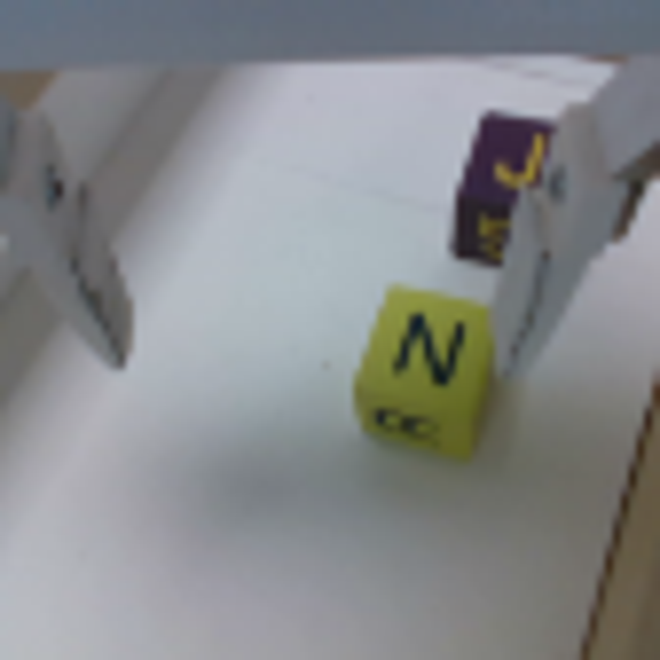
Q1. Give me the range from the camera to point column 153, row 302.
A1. 27.4 cm

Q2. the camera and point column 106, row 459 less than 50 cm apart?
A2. yes

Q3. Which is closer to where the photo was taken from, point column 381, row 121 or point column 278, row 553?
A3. point column 278, row 553

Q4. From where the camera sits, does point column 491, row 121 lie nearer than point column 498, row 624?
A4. no

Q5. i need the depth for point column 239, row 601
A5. 22.3 cm

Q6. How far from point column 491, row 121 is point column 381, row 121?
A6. 6.0 cm

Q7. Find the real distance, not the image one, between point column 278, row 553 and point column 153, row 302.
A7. 9.6 cm

